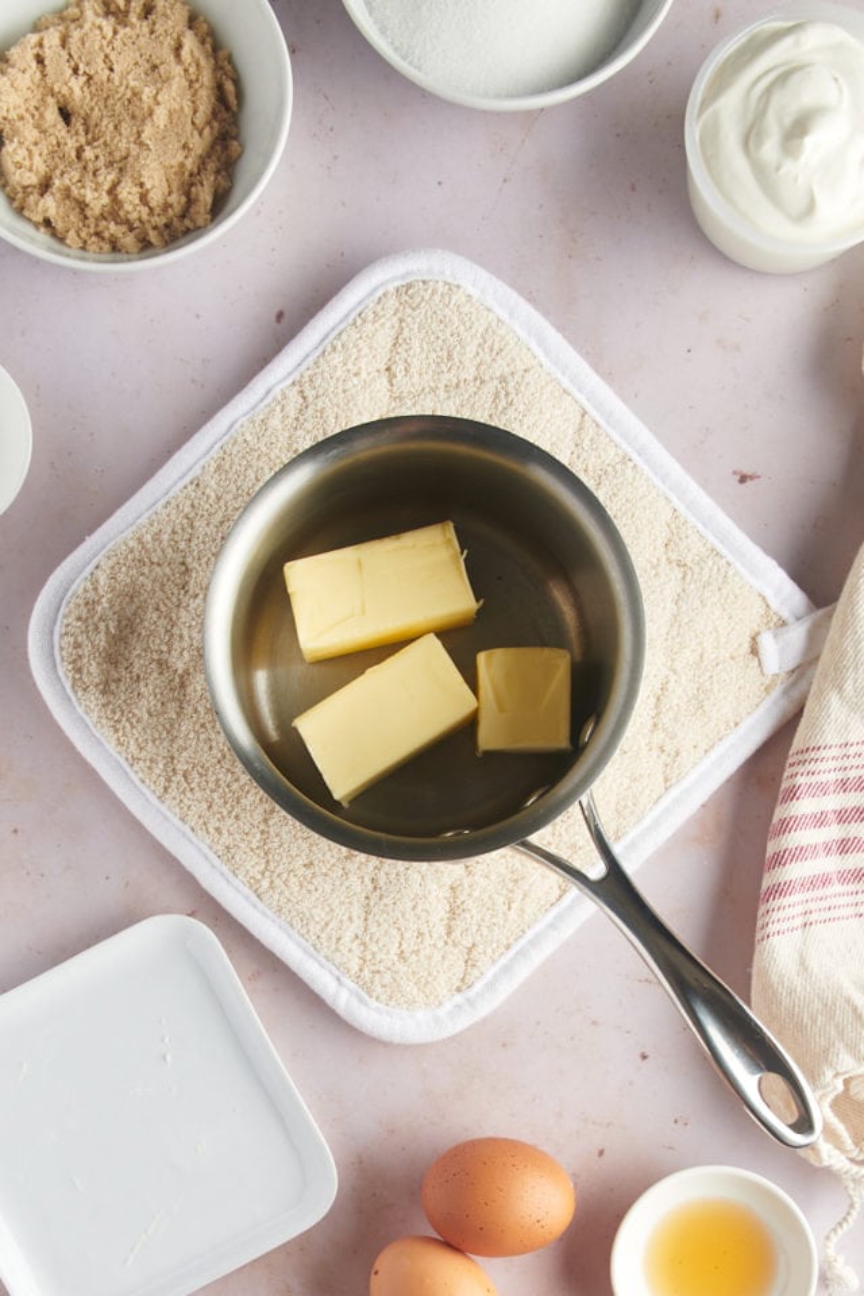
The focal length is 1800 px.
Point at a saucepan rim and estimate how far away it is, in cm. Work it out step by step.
Pixel: (605, 718)
Edges: (386, 419), (459, 856)
Span in the image = √((459 - 386)² + (856 - 419)²) = 443 px
Real span ≈ 15.4 cm
Depth = focal length · real span / span in the image = 1800 · 15.4 / 443 = 62.6 cm
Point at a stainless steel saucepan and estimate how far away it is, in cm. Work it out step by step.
Pixel: (523, 605)
Edges: (301, 454), (803, 1145)
Span in the image = √((803 - 301)² + (1145 - 454)²) = 854 px
Real span ≈ 30.9 cm
Depth = focal length · real span / span in the image = 1800 · 30.9 / 854 = 65.1 cm
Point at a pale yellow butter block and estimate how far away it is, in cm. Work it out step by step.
Pixel: (380, 591)
Edges: (294, 613), (465, 570)
Span in the image = √((465 - 294)² + (613 - 570)²) = 176 px
Real span ≈ 6.4 cm
Depth = focal length · real span / span in the image = 1800 · 6.4 / 176 = 65.5 cm
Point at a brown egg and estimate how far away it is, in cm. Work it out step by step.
Pixel: (497, 1196)
Edges: (423, 1191), (575, 1203)
Span in the image = √((575 - 423)² + (1203 - 1191)²) = 152 px
Real span ≈ 5.9 cm
Depth = focal length · real span / span in the image = 1800 · 5.9 / 152 = 69.9 cm
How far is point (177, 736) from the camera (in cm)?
71.8
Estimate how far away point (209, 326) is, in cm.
73.5
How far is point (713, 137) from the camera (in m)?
0.695
